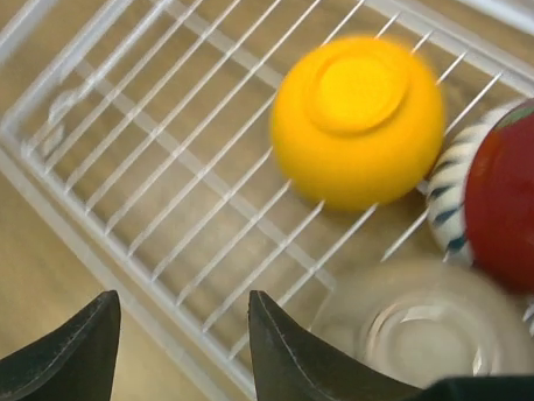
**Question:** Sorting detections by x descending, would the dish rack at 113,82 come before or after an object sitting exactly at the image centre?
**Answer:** After

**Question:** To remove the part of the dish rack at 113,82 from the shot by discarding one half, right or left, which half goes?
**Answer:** Left

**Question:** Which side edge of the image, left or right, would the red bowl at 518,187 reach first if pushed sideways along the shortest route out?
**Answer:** Right

